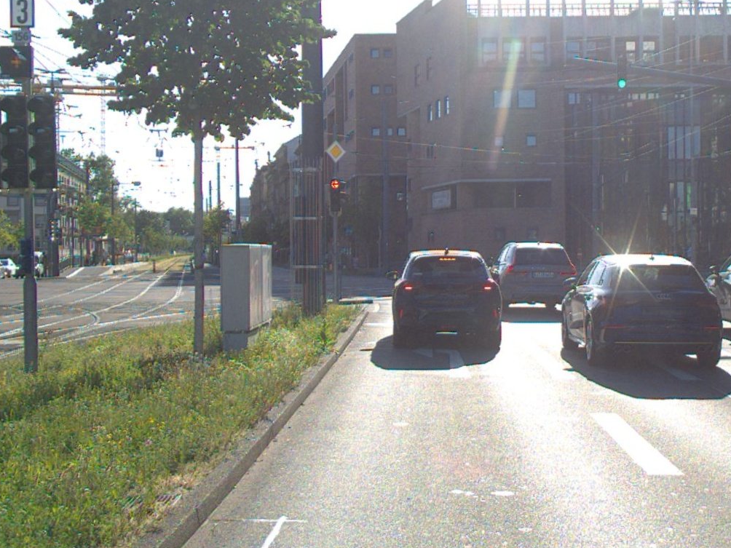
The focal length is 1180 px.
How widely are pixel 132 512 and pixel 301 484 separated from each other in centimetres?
163

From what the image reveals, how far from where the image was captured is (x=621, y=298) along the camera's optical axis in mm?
14704

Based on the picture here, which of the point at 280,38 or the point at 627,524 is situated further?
the point at 280,38

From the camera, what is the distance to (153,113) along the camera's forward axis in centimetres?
1352

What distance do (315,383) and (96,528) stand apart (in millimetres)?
6736

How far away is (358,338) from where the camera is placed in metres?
19.6

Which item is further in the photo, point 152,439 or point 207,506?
point 152,439

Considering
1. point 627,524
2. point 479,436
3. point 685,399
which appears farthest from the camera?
point 685,399

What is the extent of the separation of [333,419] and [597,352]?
5503 millimetres

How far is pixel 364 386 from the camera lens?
13.0m

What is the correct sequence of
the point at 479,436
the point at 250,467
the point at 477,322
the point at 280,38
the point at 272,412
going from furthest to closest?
the point at 477,322 > the point at 280,38 > the point at 272,412 > the point at 479,436 > the point at 250,467

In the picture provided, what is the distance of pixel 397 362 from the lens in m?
15.7

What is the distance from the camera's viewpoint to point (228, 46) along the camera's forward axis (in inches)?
534

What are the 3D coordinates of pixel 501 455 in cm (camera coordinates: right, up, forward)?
(100, -128, 864)

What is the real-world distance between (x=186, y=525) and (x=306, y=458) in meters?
2.61

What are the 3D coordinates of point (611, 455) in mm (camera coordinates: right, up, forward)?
(1814, -1285, 8566)

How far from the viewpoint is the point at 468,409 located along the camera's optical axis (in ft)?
36.6

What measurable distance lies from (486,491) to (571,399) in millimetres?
4551

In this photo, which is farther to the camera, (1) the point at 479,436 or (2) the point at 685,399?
(2) the point at 685,399

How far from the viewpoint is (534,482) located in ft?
25.5

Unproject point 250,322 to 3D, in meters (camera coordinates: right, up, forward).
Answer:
(-1.48, -0.60, 15.61)

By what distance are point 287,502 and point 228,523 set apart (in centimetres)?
59

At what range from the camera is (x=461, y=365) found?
601 inches
